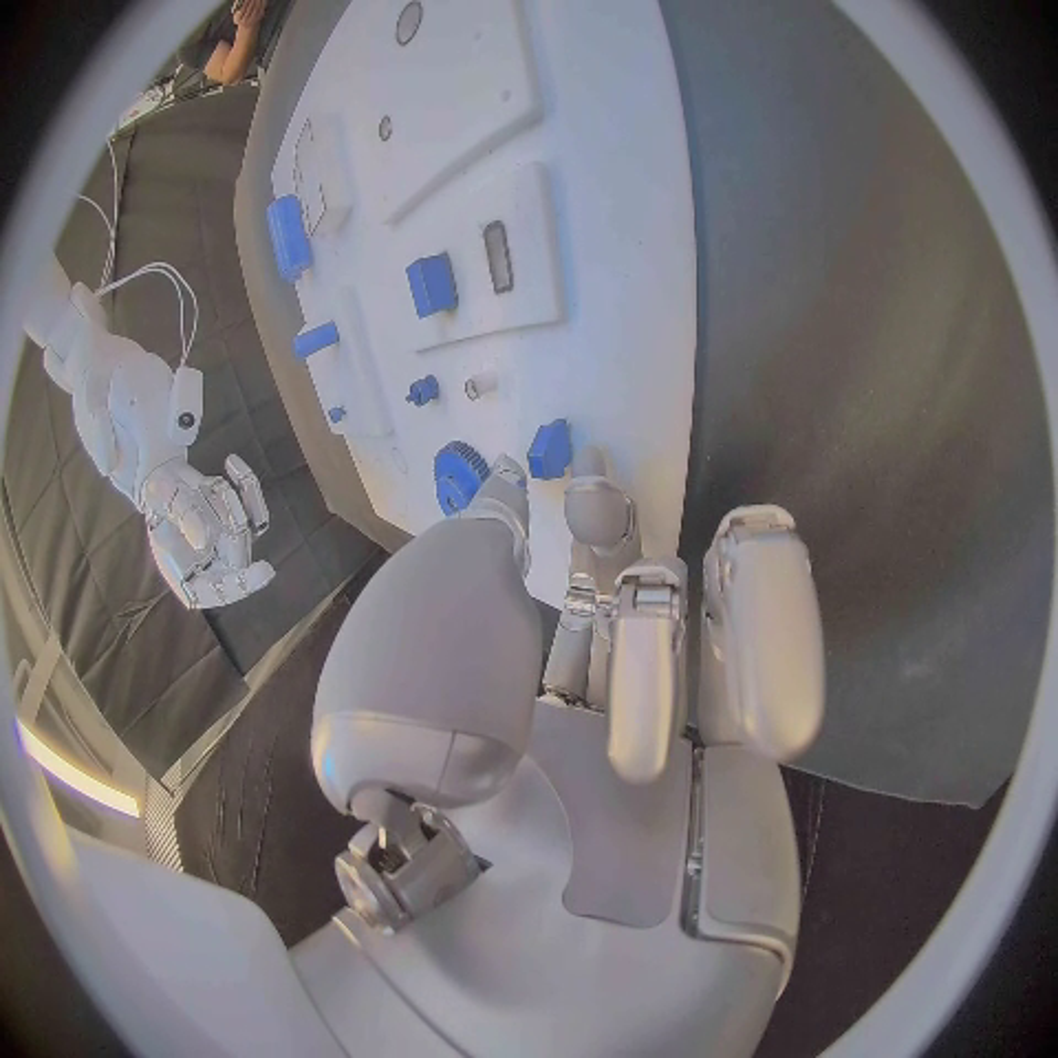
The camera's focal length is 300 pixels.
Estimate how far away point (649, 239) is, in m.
0.080
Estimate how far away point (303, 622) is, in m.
0.951
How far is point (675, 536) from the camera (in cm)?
13.4
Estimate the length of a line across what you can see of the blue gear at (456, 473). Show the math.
Physical size ≈ 3.9 cm
Edge pixels: (437, 493), (478, 453)
Size in pixels = sqrt((478 - 437)^2 + (493 - 453)^2) = 57 px
